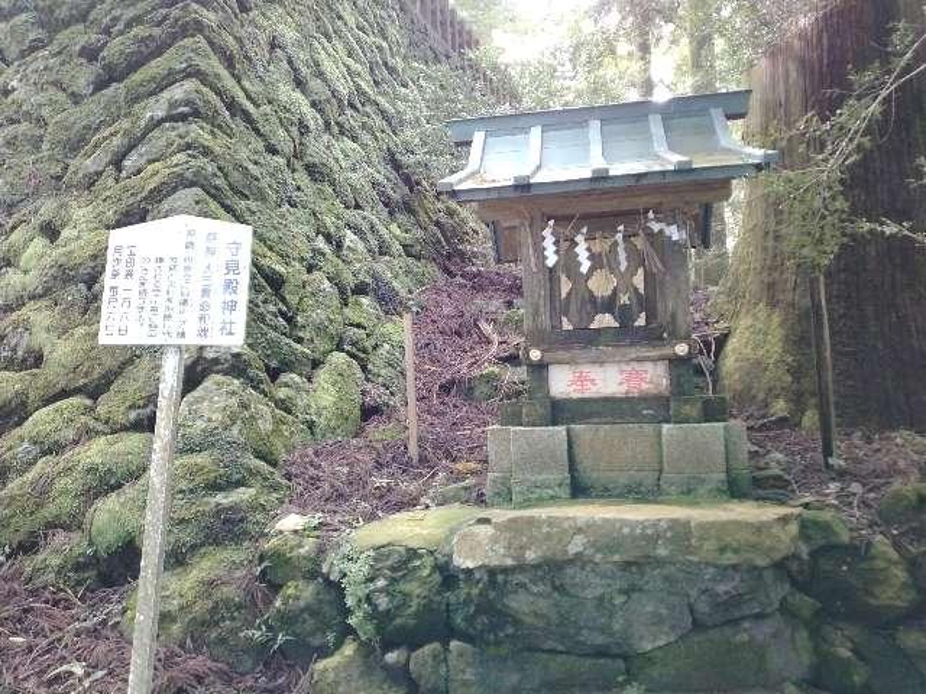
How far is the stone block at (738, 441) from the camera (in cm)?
461.7
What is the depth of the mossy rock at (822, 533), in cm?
407.0
